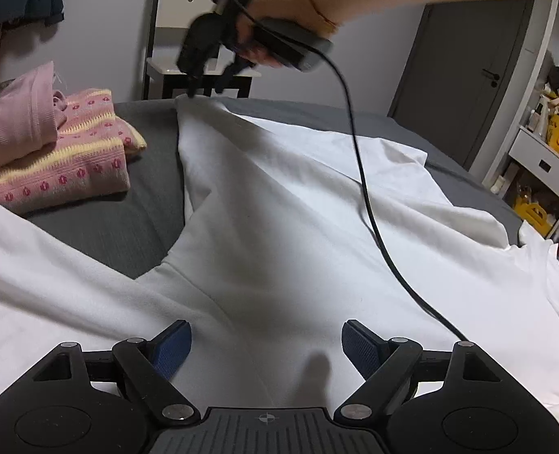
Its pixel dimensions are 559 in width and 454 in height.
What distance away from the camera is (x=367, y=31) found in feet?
6.229

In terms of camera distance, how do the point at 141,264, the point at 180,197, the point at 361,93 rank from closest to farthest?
the point at 141,264
the point at 180,197
the point at 361,93

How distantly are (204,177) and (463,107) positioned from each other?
256.4cm

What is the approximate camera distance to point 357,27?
6.014 ft

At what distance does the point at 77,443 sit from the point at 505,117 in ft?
8.681

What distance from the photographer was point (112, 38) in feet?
3.668

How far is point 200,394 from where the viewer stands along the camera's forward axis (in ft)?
0.388

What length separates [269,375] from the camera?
134 millimetres

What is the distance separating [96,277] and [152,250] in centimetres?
4.8

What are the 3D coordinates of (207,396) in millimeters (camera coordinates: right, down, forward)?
(-32, 74, 118)

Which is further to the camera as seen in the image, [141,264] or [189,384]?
[141,264]

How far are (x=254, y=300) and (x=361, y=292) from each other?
7.5cm

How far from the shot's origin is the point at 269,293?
0.167 metres

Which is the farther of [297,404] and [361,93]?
[361,93]

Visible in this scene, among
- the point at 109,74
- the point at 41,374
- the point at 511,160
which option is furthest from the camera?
the point at 511,160

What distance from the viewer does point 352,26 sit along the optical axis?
1.811m

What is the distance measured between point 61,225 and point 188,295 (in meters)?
0.110

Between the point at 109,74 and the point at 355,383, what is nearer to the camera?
the point at 355,383

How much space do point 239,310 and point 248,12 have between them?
0.269 m

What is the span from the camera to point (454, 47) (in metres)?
1.956

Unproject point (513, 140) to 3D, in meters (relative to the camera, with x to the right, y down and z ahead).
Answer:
(1.465, -0.583, 1.471)

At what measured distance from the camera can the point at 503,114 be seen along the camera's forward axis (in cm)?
178.8

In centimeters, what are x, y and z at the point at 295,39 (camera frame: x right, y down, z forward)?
(1.6, -17.1, 24.2)
